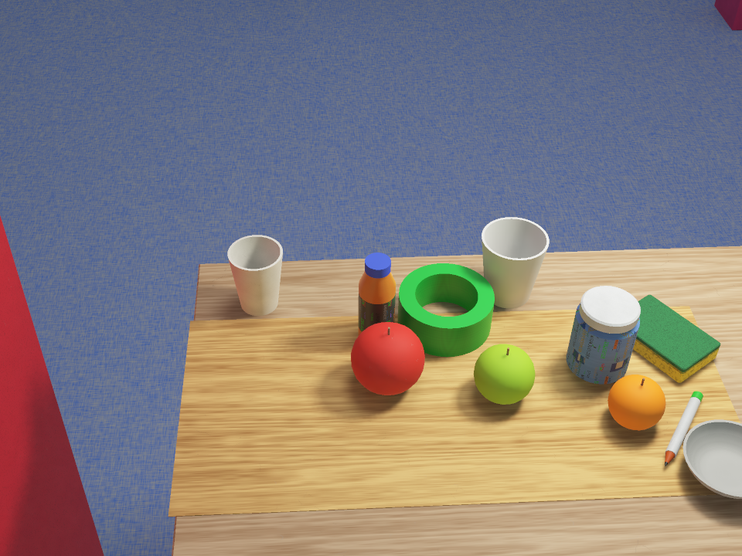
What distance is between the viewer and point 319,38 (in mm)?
3279

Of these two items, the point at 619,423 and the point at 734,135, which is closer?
the point at 619,423

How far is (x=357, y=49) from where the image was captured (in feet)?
10.604

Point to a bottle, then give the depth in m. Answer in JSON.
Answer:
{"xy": [376, 292], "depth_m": 1.110}

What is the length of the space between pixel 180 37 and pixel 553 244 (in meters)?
1.538

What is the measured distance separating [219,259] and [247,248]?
125.7 cm

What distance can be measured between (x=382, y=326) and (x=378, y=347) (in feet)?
0.106

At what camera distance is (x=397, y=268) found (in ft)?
4.181

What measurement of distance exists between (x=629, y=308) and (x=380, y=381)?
0.289 m

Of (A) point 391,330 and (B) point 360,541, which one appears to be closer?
(B) point 360,541

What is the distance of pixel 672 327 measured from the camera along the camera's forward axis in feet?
3.816

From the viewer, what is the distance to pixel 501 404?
108.6 centimetres

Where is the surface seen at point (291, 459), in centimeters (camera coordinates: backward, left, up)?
(-103.9, 8.6, -19.5)

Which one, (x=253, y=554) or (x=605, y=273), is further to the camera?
(x=605, y=273)

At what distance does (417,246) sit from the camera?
2477 millimetres

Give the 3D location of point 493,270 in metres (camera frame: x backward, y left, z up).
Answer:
(-1.182, -0.149, 0.009)

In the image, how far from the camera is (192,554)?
954mm

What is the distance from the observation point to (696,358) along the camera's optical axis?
3.691 feet
